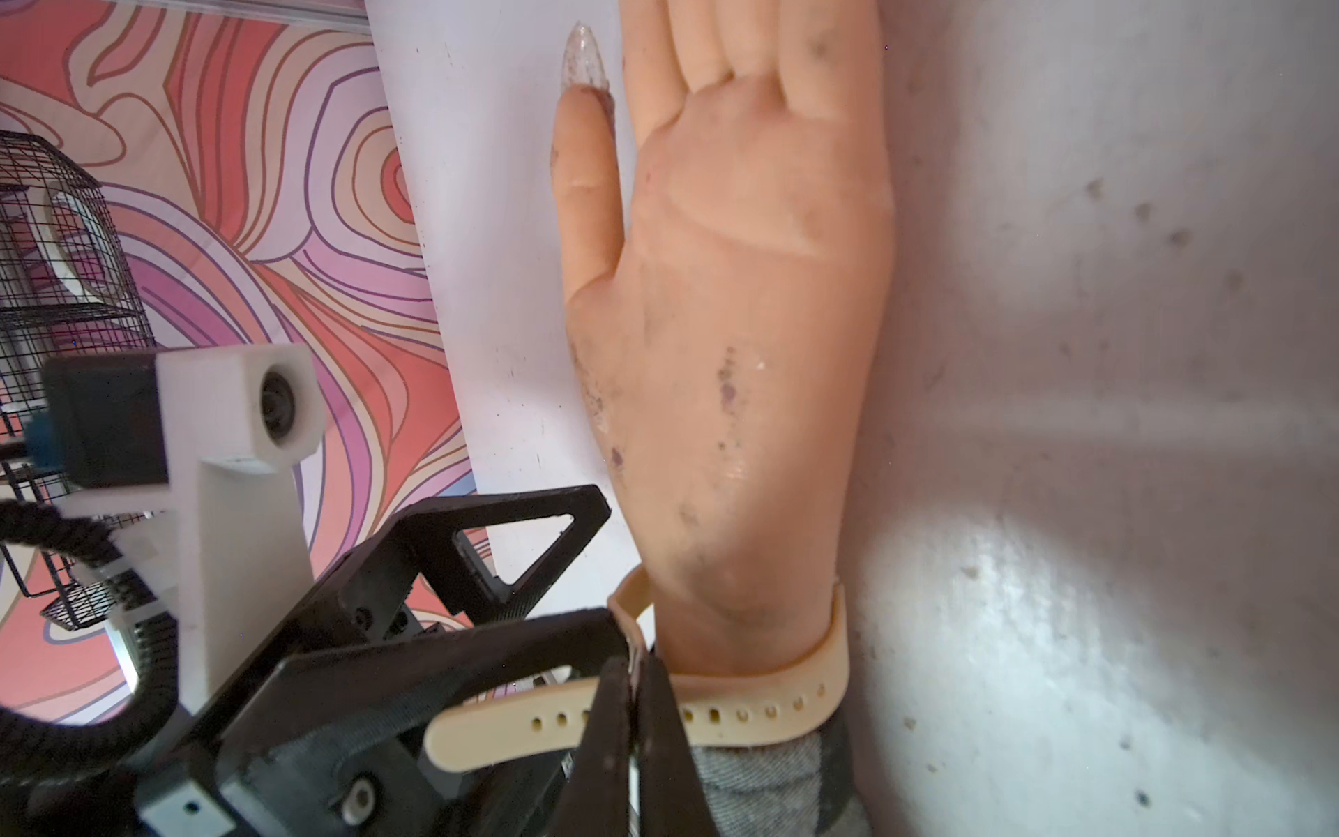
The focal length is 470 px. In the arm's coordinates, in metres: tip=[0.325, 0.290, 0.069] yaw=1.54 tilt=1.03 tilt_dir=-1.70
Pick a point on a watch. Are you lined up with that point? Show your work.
Watch: at (768, 705)
Going straight down, the gripper lands at: (707, 654)
Offset right in the picture ≈ 0.012 m
Offset up in the picture ≈ -0.006 m
Picture right, in the arm's axes = (cos(yaw), sin(yaw)) = (cos(1.54), sin(1.54)) = (0.031, 1.000)
Picture up, in the arm's axes = (-sin(yaw), cos(yaw)) = (-1.000, 0.031)
Move = offset right · picture right + offset up · picture up = 0.012 · (0.031, 1.000) + (-0.006) · (-1.000, 0.031) = (0.006, 0.012) m
Goal = tip + move = (0.325, 0.290) + (0.006, 0.012) = (0.331, 0.302) m
Length of the move = √(0.006² + 0.012²) = 0.013 m
Lined up (within 0.02 m)? 0.013 < 0.02, so yes
